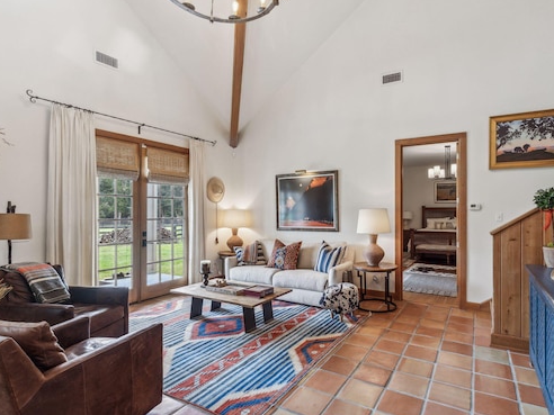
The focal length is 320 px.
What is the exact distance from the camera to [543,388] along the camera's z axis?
185cm

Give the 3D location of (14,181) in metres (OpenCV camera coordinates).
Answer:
(-2.72, -0.26, 3.61)

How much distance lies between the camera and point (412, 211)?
9245mm

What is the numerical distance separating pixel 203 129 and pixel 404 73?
3389 millimetres

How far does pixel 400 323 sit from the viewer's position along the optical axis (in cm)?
343

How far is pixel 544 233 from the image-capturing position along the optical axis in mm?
2520

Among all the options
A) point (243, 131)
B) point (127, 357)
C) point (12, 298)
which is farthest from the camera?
point (243, 131)

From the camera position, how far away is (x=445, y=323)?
337 centimetres

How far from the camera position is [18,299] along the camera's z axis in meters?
2.89

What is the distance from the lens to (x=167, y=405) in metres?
2.14

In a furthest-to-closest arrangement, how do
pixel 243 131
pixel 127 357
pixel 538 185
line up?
pixel 243 131 → pixel 538 185 → pixel 127 357

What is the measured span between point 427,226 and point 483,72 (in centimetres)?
580

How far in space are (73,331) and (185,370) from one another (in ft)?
2.83

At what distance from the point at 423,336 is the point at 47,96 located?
16.0 ft

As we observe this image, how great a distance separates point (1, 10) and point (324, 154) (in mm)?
4046

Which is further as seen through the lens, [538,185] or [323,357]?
[538,185]

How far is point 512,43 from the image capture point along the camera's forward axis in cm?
361

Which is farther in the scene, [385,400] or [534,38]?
[534,38]

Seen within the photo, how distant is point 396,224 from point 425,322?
1457 millimetres

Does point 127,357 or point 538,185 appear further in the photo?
point 538,185

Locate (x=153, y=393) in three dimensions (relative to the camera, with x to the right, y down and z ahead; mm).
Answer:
(-763, 1173, 2039)

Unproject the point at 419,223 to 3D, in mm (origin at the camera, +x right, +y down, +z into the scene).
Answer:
(4393, 492, 9236)

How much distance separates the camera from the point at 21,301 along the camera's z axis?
9.40 feet
